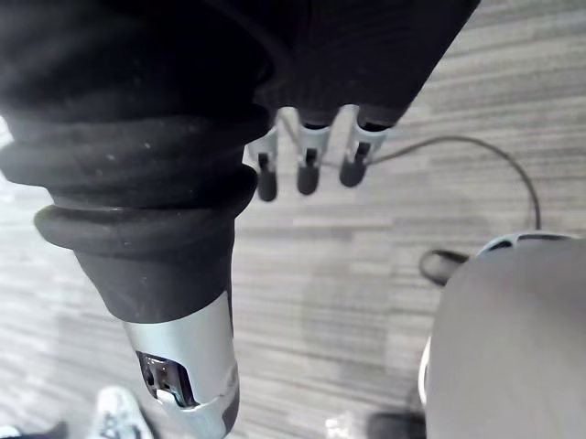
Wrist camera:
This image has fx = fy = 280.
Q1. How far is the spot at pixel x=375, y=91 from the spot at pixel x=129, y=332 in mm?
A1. 102 mm

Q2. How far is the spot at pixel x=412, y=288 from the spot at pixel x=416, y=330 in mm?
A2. 82 mm

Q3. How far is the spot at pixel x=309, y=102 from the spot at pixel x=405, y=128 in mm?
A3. 590 mm

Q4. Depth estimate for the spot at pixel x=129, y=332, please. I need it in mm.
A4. 71 mm

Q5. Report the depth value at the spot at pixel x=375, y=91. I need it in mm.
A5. 90 mm

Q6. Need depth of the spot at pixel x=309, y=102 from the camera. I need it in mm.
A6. 93 mm

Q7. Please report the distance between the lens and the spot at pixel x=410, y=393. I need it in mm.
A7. 538 mm

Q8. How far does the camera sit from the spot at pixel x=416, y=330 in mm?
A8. 546 mm

